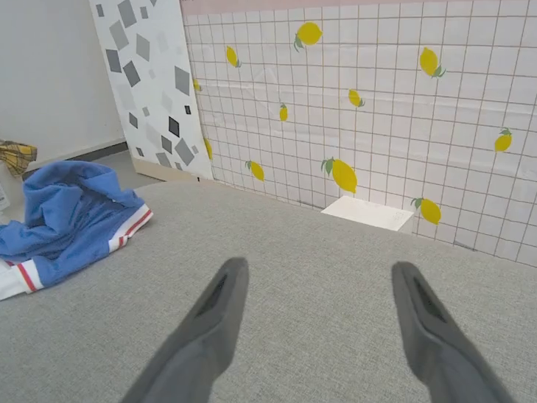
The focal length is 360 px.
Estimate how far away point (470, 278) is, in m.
0.368
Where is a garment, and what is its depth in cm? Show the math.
Location: (85, 214)
Edge pixels: (18, 267), (115, 173)
Size in the image = sqrt((115 - 18)^2 + (267 - 173)^2) = 135 px
Real size: about 14.5 cm
Distance = focal length * real size / size in the image = 360 * 14.5 / 135 = 38.7 cm
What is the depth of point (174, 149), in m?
1.451
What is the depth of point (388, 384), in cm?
25.8
